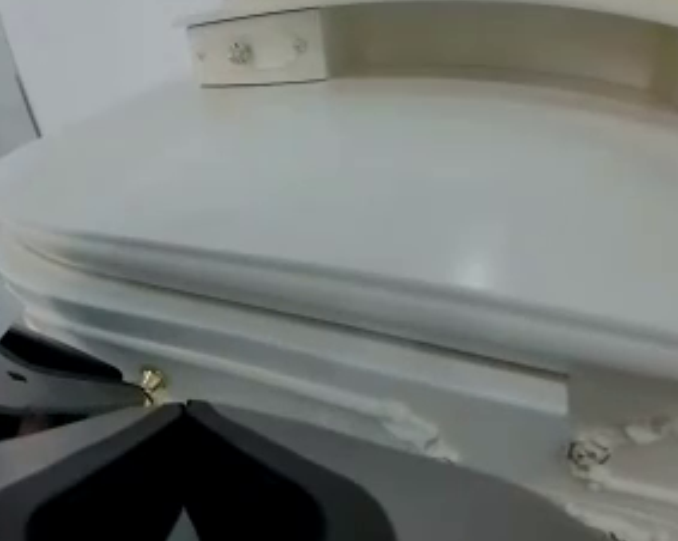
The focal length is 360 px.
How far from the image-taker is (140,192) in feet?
0.624

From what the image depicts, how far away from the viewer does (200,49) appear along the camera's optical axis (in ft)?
1.172

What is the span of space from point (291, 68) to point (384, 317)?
321mm

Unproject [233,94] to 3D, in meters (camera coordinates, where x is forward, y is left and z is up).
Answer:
(0.357, 0.105, 0.193)

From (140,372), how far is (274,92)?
303 millimetres

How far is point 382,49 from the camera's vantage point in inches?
16.19

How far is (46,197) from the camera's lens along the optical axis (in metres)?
0.191

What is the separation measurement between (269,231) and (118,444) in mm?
109

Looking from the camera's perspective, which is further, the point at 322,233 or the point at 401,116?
the point at 401,116

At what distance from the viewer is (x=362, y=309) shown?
14.2cm

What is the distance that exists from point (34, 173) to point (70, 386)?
222 mm

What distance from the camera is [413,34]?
39.3 centimetres

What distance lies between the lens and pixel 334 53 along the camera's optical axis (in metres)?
0.361

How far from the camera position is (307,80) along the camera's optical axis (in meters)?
0.365

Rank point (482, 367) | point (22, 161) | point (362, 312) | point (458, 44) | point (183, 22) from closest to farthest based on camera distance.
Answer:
point (362, 312) → point (482, 367) → point (22, 161) → point (183, 22) → point (458, 44)

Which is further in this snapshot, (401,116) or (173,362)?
(401,116)

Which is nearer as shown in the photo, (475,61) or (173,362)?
(173,362)

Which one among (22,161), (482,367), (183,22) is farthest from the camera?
(183,22)

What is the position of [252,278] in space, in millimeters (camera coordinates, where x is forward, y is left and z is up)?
(147, 35, -4)

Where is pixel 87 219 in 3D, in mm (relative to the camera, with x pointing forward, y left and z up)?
(167, 138, 27)

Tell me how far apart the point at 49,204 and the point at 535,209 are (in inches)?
11.07

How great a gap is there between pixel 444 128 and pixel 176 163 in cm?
19.0

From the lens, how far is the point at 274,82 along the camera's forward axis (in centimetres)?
36.7
